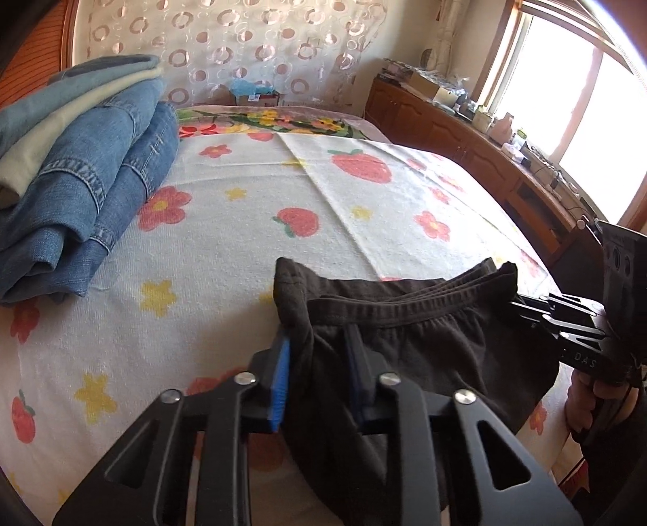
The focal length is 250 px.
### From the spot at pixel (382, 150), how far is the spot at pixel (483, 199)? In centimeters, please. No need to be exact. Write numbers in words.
nineteen centimetres

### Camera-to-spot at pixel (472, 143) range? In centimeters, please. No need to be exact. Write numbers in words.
one hundred fifteen centimetres

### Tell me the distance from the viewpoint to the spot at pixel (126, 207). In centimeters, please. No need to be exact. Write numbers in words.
fourteen centimetres

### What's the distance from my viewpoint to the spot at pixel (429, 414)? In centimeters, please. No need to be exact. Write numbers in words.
six centimetres

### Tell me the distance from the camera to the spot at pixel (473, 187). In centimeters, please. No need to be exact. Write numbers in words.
thirty-six centimetres

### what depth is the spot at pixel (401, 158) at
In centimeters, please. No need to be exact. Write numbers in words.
thirty-three centimetres

